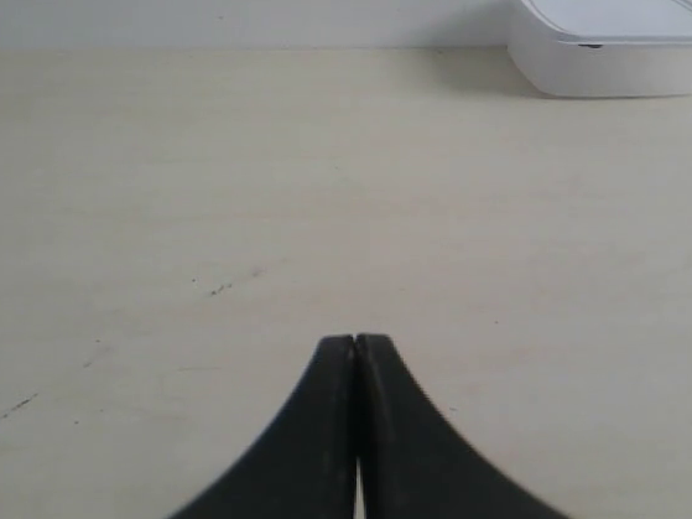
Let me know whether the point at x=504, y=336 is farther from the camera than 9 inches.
Yes

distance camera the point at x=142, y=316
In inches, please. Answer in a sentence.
The range from the camera to the point at x=142, y=316 is 13.8 inches.

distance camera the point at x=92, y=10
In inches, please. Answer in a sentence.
Looking through the camera, the point at x=92, y=10 is about 23.2 inches away.

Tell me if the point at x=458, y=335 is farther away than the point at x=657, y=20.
No

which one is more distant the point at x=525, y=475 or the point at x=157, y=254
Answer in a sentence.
Depth comparison of the point at x=525, y=475 and the point at x=157, y=254: the farther is the point at x=157, y=254.

